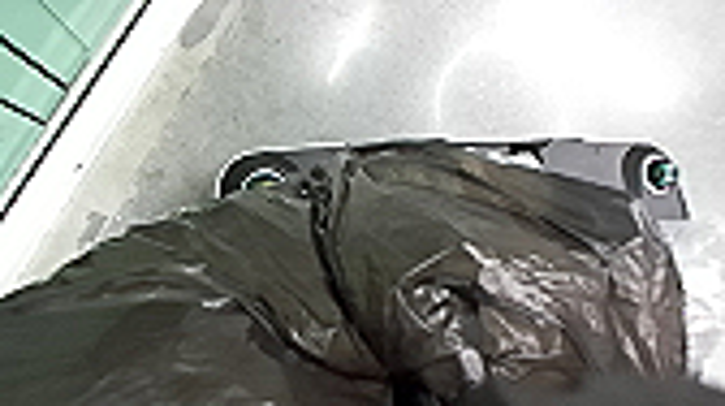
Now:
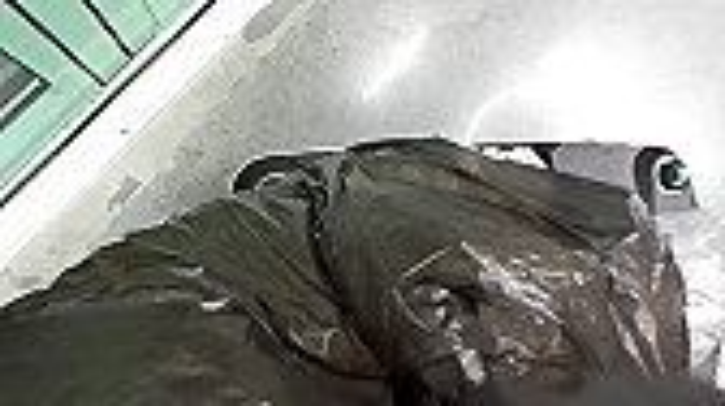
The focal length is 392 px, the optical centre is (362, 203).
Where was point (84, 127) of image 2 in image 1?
[34, 170]
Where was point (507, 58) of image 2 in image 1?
[453, 16]
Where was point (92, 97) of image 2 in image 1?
[36, 138]
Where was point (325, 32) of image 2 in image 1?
[264, 23]
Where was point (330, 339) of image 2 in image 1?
moved
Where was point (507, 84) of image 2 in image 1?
[458, 42]
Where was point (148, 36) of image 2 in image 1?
[80, 64]
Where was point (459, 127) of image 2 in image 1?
[419, 95]
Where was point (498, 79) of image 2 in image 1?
[449, 39]
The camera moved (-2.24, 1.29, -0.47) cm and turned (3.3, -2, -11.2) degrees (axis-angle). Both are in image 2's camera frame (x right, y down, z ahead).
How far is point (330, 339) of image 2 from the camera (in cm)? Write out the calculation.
Same point in image 1: it moved, so can't triangulate
Estimated depth ≈ 12.2 cm
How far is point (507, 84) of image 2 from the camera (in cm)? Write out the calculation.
Same point in image 1: (458, 42)
Lens distortion: small
Without the rotation = (458, 42) rotated by (-3.3, 2, 11.2) degrees = (498, 89)
Shift in x = 498 - 507 = -9 px, too small to triangulate
Estimated depth ≈ 85.8 cm
